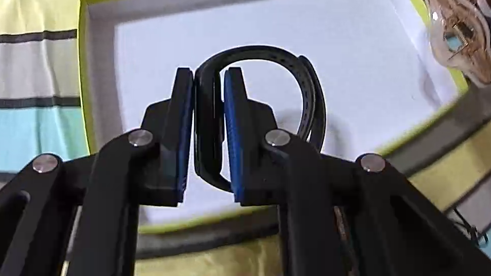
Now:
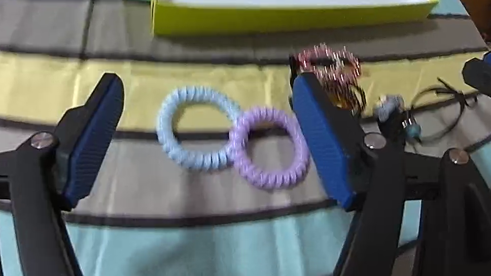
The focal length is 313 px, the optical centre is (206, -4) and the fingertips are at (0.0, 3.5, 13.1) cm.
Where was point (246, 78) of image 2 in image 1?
[236, 257]
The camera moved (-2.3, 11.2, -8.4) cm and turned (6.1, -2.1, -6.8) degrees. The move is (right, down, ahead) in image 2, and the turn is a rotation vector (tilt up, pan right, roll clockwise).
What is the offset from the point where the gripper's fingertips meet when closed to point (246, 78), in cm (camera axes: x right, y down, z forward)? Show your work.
In image 1: (236, 257)
Lens distortion: too large to triangulate
Depth ≈ 20.1 cm
Right of the camera = (x − centre x) × depth ÷ focal length = (246 − 206) × 20.1 ÷ 313 = 2.6 cm
Down from the camera = (y − centre y) × depth ÷ focal length = (78 − (-4)) × 20.1 ÷ 313 = 5.3 cm
Offset = (right, down, depth) − fingertips = (2.6, 5.3, 20.1) − (0.0, 3.5, 13.1) = (2.6, 1.8, 7.0) cm
Is that point where the fingertips would close? no
